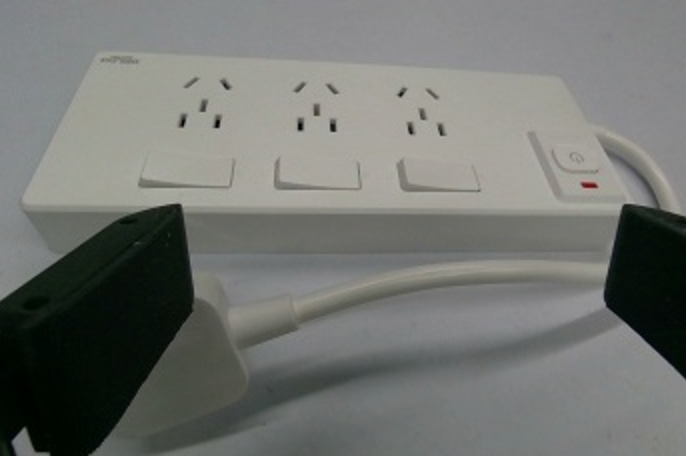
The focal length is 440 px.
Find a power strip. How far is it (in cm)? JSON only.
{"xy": [347, 147], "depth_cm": 16.6}
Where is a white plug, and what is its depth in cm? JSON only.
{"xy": [191, 361], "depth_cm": 10.9}
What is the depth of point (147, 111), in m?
0.166
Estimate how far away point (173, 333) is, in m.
0.081
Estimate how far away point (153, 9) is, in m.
0.254
